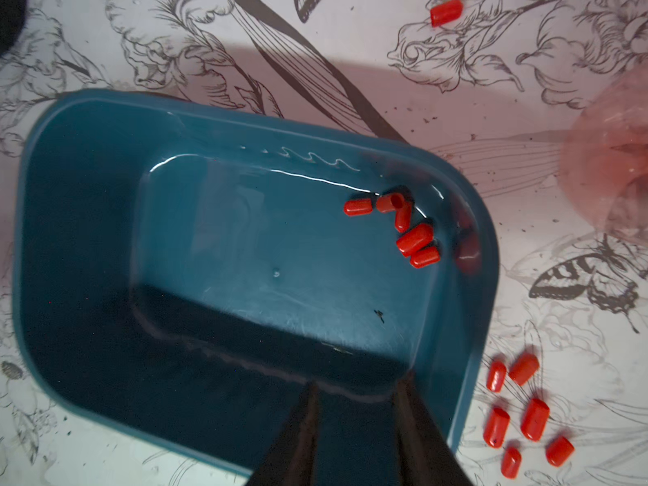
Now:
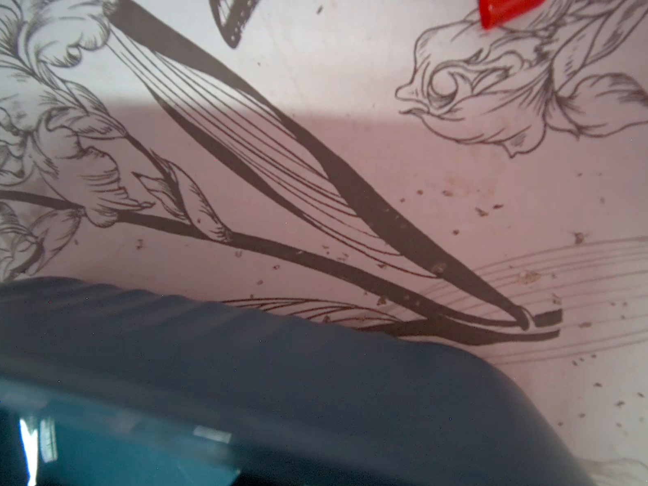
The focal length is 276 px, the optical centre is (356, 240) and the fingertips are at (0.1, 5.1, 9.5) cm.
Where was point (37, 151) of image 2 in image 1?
[176, 69]
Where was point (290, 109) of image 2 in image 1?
[331, 58]
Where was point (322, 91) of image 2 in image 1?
[348, 50]
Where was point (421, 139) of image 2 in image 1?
[398, 79]
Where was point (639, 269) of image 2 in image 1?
[501, 155]
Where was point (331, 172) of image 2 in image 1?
[349, 94]
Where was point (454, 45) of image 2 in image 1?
[418, 33]
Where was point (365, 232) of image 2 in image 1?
[364, 128]
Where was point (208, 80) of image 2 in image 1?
[287, 38]
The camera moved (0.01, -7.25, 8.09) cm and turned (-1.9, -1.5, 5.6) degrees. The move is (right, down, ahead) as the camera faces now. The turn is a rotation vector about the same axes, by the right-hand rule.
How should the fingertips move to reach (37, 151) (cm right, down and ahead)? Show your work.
Match in image 1: (176, 69)
Lens distortion: small
Without the rotation = (176, 69) rotated by (1.9, 1.5, -5.6) degrees = (166, 77)
Parallax in x = 166 - 37 = 129 px
Pixels from centre = 166 - 356 = -190 px
Depth = (focal length * move right - pixels from centre * move ahead) / parallax = (276 * 0.01 - (-190) * 8.09) / 129 = (2.76 - (-1537.1)) / 129 = 1539.86 / 129 = 11.9 cm
Right of the camera ≈ -13.8 cm
Down from the camera ≈ -3.6 cm
From the fingertips = (right, down, depth) - fingertips = (-13.8, -3.6, 11.9) - (0.1, 5.1, 9.5) = (-13.9, -8.7, 2.4) cm
Between the fingers? no
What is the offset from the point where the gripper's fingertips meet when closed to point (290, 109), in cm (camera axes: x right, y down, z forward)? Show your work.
Match in image 1: (331, 58)
Lens distortion: small, but non-square pixels can throw off triangulation
Depth by eye ≈ 9.7 cm
Right of the camera ≈ -2.3 cm
Down from the camera ≈ -4.3 cm
From the fingertips = (right, down, depth) - fingertips = (-2.3, -4.3, 9.7) - (0.1, 5.1, 9.5) = (-2.4, -9.4, 0.2) cm
Between the fingers? no
